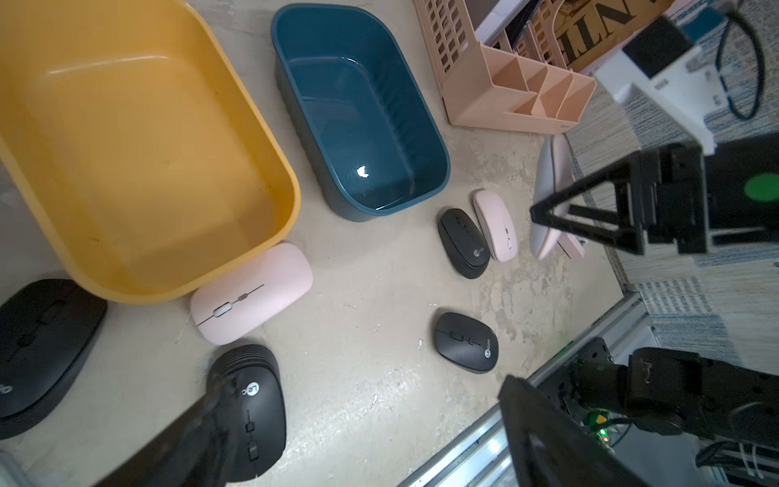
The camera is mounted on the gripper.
[request] Would a ruler show the black mouse located at (466, 340) as wider than 1.5 inches? Reply YES or NO.
[reply] YES
[request] Along whichever side is longest, how long is the black mouse located at (466, 340) (inches)? Just the number.
[reply] 3.4
[request] How far from the camera would you say the black mouse located at (466, 340) is (inches)? Just the number.
[reply] 13.3
[request] how far between the black mouse located at (466, 340) and the dark teal plastic bin located at (366, 129)
Measure in inches. Just the number.
[reply] 11.4
